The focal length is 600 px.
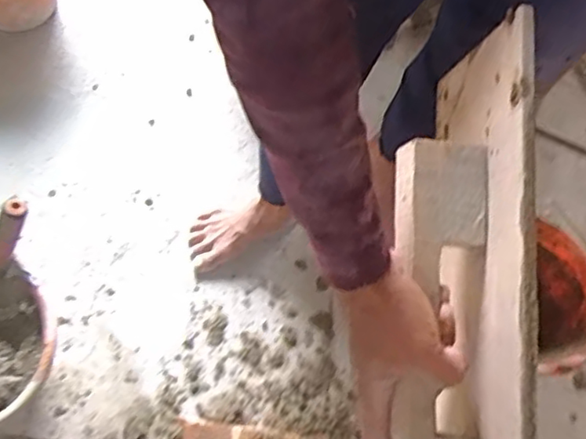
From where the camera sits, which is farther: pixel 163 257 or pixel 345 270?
pixel 163 257

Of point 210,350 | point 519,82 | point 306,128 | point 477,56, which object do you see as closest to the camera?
point 306,128

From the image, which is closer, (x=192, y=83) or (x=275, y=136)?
(x=275, y=136)

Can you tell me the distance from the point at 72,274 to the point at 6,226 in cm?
32.6

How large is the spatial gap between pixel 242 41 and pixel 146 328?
713mm

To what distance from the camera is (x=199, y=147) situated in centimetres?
112.0

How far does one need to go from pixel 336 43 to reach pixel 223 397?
712 millimetres

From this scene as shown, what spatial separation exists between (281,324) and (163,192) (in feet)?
1.021

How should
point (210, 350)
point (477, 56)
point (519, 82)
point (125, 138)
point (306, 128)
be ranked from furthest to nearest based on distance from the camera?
1. point (125, 138)
2. point (210, 350)
3. point (477, 56)
4. point (519, 82)
5. point (306, 128)

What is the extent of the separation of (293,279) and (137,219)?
29.1cm

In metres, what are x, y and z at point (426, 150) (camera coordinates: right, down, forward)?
(0.097, -0.052, 0.457)

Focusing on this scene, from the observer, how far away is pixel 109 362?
3.099 ft

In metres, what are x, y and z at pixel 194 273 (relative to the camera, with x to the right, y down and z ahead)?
(-0.168, 0.093, 1.024)

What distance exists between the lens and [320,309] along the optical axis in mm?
1056

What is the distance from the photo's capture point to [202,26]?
1.221m

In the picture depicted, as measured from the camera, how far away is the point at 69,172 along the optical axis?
40.88 inches

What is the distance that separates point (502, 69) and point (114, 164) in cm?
78.3

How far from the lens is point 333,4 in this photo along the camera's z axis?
37.2 centimetres

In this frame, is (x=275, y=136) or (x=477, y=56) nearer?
(x=275, y=136)

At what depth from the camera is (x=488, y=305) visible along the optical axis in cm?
44.6

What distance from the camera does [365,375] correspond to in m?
0.438

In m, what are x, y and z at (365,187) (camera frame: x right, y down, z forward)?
(0.048, -0.022, 0.413)

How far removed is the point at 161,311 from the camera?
0.996 meters
